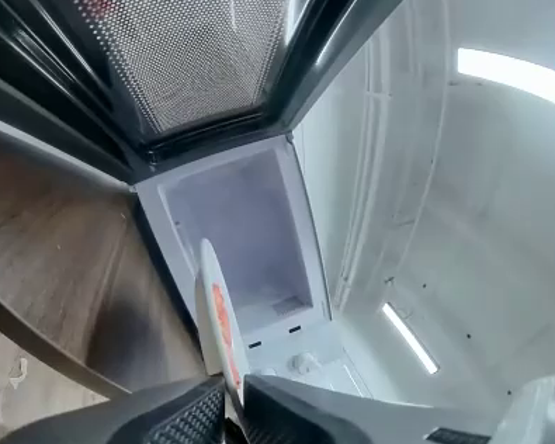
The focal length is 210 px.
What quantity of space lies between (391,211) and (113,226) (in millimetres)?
3459

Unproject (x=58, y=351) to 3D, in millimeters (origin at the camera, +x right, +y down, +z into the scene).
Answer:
(-114, 64, 62)

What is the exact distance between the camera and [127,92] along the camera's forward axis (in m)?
0.12

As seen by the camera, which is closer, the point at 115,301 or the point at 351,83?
the point at 115,301

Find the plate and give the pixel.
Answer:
(215,314)

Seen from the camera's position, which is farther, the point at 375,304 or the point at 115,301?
the point at 375,304

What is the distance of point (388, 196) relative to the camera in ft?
9.73

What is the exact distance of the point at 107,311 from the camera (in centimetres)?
12.1

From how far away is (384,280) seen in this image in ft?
11.71

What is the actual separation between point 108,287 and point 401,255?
3704mm

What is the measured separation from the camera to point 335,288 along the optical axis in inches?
161.62

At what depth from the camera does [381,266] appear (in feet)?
11.74

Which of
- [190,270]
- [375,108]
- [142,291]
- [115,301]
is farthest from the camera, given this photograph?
[375,108]

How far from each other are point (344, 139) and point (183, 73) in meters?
2.86

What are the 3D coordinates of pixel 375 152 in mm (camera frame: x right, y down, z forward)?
(1109, -799, 2374)

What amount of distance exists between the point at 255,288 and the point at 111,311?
371 mm

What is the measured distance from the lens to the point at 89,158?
13.6 cm

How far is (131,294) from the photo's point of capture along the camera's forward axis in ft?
0.56
